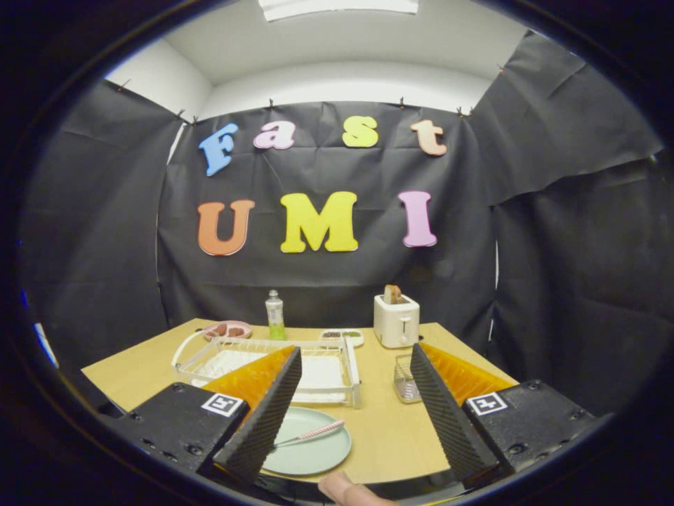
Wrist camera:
Q: Estimate how far from the lens the rack at (321, 372) is.
A: approx. 49.7 centimetres
Q: How far from the camera would you say the point at (381, 176) is?
A: approx. 101.6 centimetres
Q: How far into the scene is the point at (225, 348), counting from the camera?
A: approx. 60.0 centimetres
Q: How far does the camera sit from the point at (207, 183)?
A: approx. 99.1 centimetres
